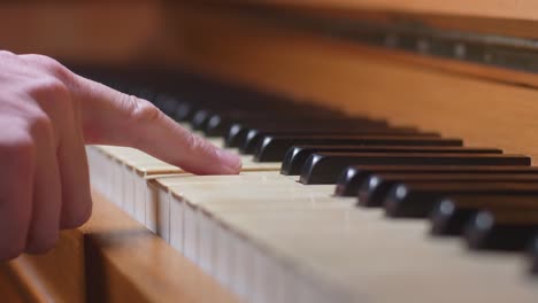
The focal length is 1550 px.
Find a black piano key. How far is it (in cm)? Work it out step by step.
Position in the image: (344, 160)
Edges: (302, 169), (528, 157)
Apparent span = √((528 − 302)² + (169 − 157)²) = 226 px
Actual span ≈ 8.3 cm
Distance from the camera = focal length × actual span / apparent span = 1550 × 8.3 / 226 = 56.9 cm
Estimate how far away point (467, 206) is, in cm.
47.7
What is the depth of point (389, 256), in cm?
44.8
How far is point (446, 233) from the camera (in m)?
0.470
